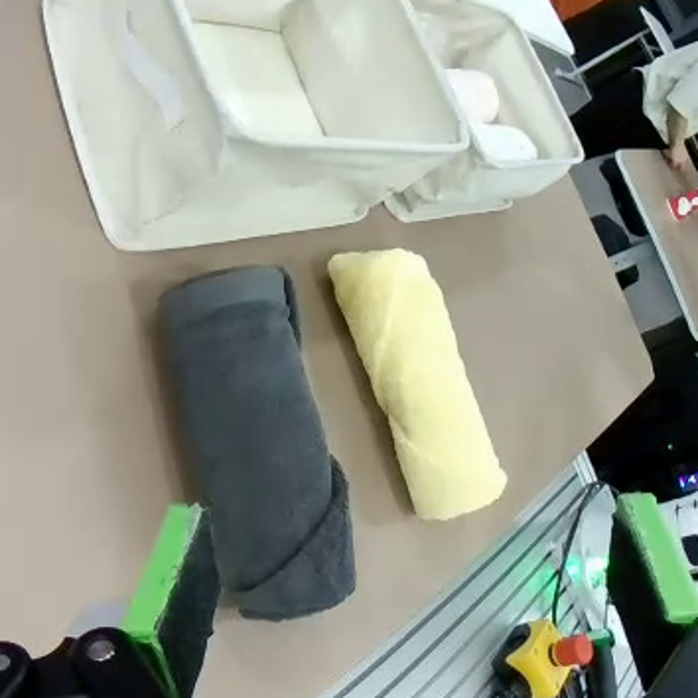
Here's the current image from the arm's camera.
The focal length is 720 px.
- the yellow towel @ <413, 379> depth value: 53.9 centimeters.
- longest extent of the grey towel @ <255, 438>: 20.2 centimeters.
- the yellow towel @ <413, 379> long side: 21.4 centimeters.
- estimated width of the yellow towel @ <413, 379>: 7.6 centimeters.
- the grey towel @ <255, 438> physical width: 8.6 centimeters.
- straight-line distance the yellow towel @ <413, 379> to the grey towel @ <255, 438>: 17.6 centimeters.
